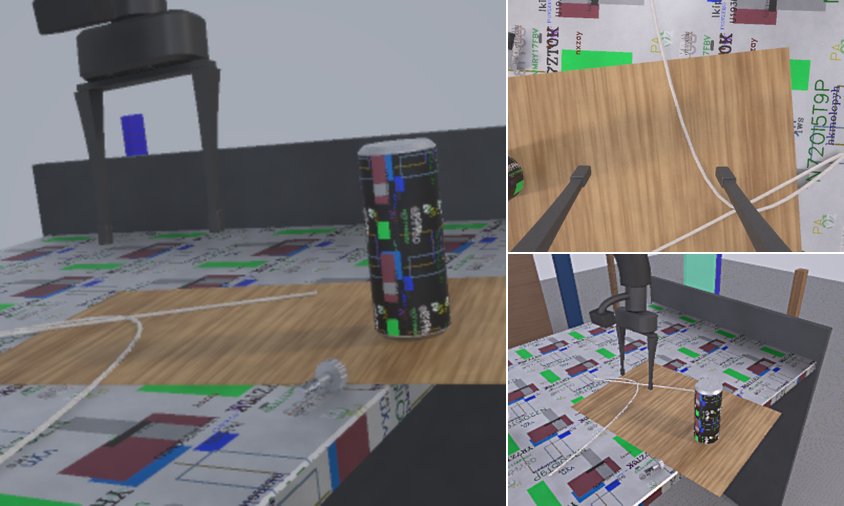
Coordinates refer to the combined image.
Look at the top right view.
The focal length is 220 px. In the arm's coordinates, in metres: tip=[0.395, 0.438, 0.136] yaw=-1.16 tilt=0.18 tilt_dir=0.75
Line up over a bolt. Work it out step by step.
Bolt: pixel (508, 54)
Where the gripper would land: (658, 146)
Error right in the picture ≈ -0.156 m
Error up in the picture ≈ 0.095 m
Picture right, in the arm's axes = (cos(yaw), sin(yaw)) = (cos(-1.16), sin(-1.16)) = (0.399, -0.917)
Picture up, in the arm's axes = (-sin(yaw), cos(yaw)) = (0.917, 0.399)
Move = error right × picture right + error up × picture up = -0.156 × (0.399, -0.917) + 0.095 × (0.917, 0.399) = (0.025, 0.181) m
Target = tip + move = (0.395, 0.438) + (0.025, 0.181) = (0.420, 0.619) m
Distance to move = √(0.025² + 0.181²) = 0.183 m
Lined up already (within 0.02 m)? 0.183 ≥ 0.02, so no
